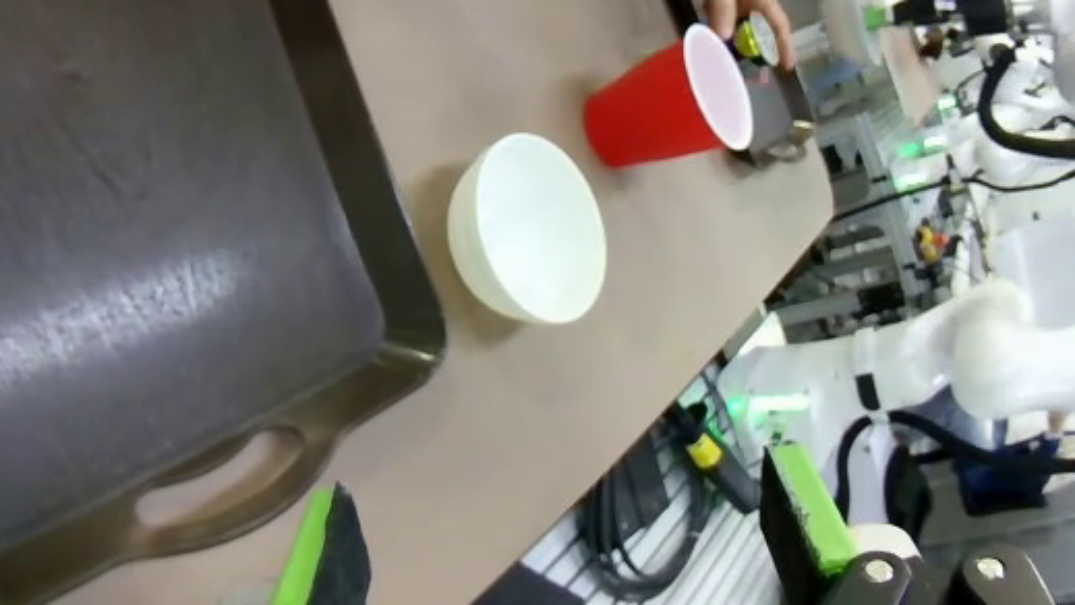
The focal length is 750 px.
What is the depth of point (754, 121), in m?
0.890
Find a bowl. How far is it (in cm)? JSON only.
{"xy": [525, 228], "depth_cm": 43.1}
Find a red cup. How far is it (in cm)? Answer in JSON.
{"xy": [678, 104], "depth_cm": 52.3}
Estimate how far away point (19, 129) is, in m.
0.257
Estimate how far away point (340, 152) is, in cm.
38.1
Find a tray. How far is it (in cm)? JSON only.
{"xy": [143, 260], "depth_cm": 29.0}
